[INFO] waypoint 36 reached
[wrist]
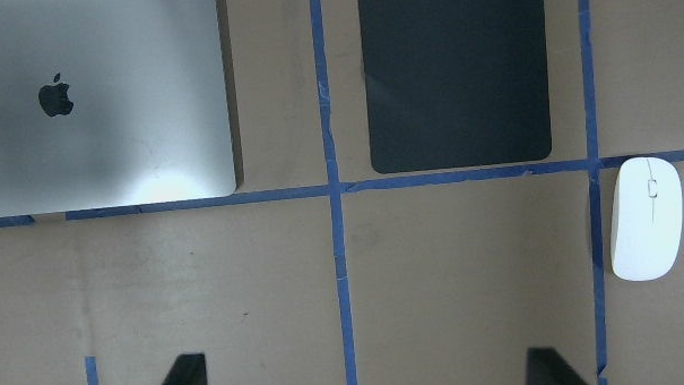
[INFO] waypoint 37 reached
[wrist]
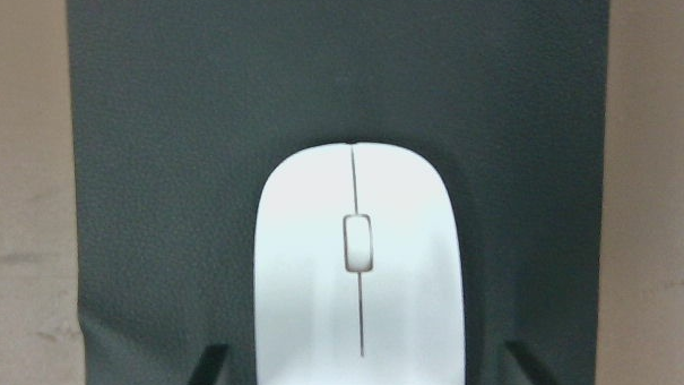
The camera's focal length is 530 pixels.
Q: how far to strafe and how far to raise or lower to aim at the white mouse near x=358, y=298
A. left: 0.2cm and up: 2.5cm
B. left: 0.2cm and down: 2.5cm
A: A
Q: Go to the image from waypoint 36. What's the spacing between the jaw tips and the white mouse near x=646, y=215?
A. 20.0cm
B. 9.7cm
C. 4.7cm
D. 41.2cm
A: D
